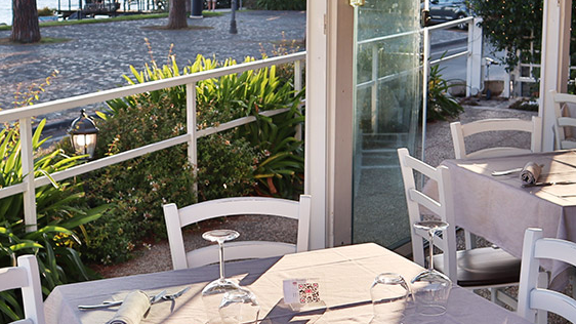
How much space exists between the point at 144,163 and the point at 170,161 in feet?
0.57

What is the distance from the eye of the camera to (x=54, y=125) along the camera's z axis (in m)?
21.3

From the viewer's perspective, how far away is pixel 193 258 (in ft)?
10.2

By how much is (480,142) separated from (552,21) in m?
1.95

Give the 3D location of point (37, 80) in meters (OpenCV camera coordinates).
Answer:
(-6.97, -2.27, 26.41)

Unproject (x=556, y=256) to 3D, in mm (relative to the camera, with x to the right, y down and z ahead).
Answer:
(759, 268, 2693)

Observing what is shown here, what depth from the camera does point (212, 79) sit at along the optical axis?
21.8 feet

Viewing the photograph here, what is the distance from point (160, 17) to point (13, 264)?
92.6ft

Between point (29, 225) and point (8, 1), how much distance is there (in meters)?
40.8

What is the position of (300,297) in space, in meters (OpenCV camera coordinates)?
(0.03, 0.36, 2.55)

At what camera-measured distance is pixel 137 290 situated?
2.65 metres

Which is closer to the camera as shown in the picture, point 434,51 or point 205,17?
point 434,51

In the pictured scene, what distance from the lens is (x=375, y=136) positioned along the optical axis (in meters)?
5.35

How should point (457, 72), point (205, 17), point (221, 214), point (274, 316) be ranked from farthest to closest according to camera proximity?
point (205, 17) → point (457, 72) → point (221, 214) → point (274, 316)

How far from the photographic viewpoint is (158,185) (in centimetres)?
591

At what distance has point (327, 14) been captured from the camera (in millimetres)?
4781

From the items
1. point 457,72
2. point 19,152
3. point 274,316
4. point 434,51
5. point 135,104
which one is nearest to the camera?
point 274,316

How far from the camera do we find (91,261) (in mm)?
5331

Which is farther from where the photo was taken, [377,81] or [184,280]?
[377,81]

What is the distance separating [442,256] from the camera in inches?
142

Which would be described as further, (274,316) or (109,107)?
(109,107)

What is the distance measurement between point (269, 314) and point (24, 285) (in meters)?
0.64

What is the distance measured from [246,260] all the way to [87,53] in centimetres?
2597
